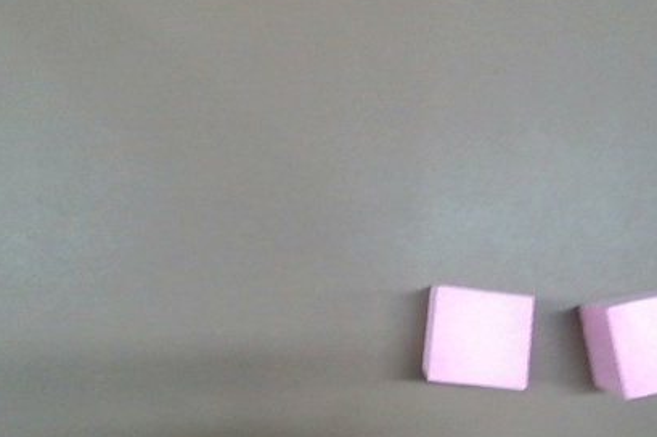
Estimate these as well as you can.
Q: How wide is the pink block at pixel [479, 328], for grasping purposes (m)? Just the number.
A: 0.07
Q: Depth estimate for the pink block at pixel [479, 328], please. Use m. Just the number.
A: 0.39
